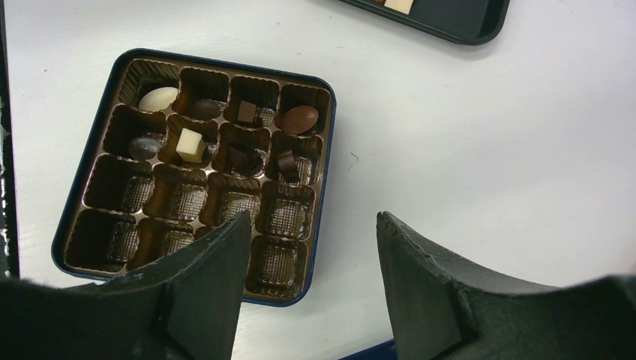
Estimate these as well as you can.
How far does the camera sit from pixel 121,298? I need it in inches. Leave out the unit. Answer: 2.0
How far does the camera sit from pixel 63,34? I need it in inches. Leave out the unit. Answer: 12.8
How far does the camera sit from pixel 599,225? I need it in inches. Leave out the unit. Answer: 12.6
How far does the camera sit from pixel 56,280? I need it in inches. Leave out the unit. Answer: 10.7
